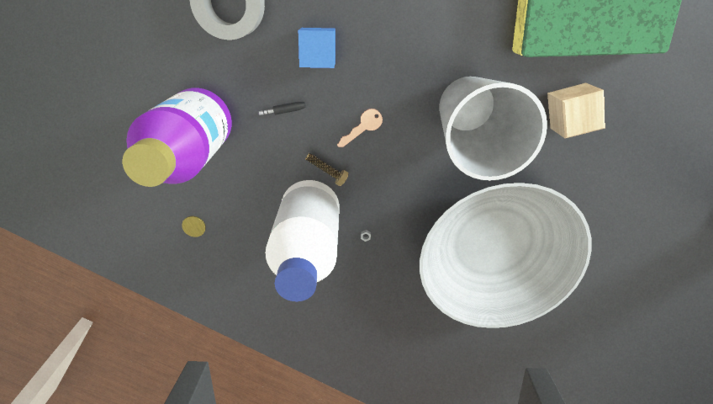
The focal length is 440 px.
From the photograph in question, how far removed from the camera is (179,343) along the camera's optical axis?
1504 millimetres

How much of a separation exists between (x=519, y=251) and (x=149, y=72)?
0.387m

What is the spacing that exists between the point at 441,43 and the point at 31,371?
1.838 metres

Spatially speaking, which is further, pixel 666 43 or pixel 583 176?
pixel 583 176

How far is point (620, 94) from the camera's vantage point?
391 mm

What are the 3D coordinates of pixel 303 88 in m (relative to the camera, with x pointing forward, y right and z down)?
(0.386, -0.046, -0.098)

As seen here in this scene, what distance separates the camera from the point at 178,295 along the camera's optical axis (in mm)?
480

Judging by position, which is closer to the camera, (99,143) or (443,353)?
(99,143)

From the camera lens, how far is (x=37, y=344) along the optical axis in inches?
59.04

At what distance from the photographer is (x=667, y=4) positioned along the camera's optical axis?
33.4 centimetres

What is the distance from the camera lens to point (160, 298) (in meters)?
0.482

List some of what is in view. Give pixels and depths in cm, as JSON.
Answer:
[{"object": "nut", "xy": [366, 232], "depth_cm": 44.3}, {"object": "key", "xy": [364, 124], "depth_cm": 39.8}, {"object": "bottle", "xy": [303, 239], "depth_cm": 33.7}, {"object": "cube", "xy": [317, 47], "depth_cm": 34.6}, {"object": "bolt", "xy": [328, 169], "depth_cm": 40.8}, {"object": "plug", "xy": [284, 108], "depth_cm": 38.6}]

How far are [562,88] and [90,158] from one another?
1.417 feet

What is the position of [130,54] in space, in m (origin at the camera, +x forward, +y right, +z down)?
(0.373, -0.190, -0.124)

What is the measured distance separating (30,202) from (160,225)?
12.3 cm

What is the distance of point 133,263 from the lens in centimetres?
46.2

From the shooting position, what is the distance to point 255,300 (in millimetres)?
484

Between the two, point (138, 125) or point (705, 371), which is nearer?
point (138, 125)
